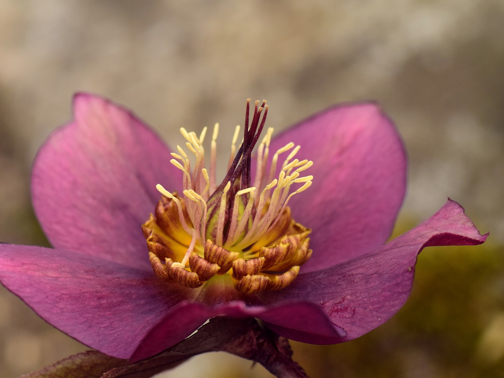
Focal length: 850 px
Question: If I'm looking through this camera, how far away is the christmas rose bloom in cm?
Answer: 9.9 cm

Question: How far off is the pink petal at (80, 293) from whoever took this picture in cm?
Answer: 9.3 cm

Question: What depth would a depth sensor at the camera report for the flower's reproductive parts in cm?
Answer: 9.9 cm

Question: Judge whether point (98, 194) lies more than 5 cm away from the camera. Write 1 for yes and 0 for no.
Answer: 1

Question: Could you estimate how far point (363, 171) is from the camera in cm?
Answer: 11.4 cm

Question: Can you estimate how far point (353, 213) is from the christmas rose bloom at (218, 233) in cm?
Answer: 2.2 cm

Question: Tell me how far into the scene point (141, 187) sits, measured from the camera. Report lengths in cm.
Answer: 11.7 cm

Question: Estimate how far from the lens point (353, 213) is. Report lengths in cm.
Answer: 11.1 cm

